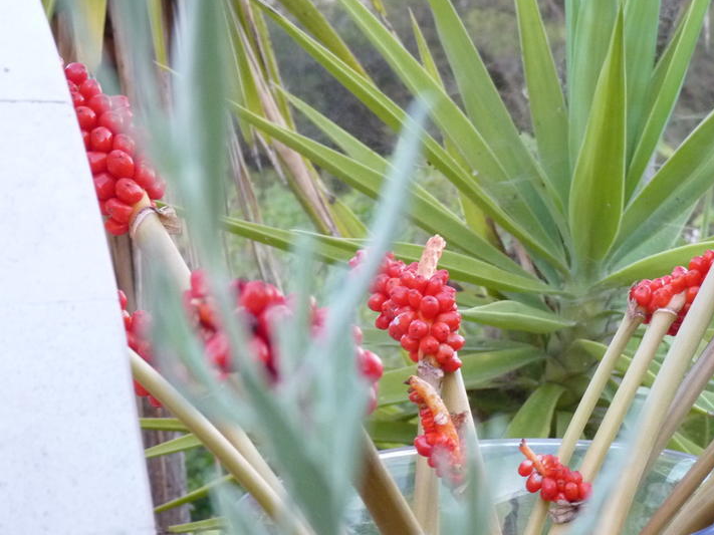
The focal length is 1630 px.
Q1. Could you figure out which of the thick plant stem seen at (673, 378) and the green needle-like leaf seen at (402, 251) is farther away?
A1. The green needle-like leaf

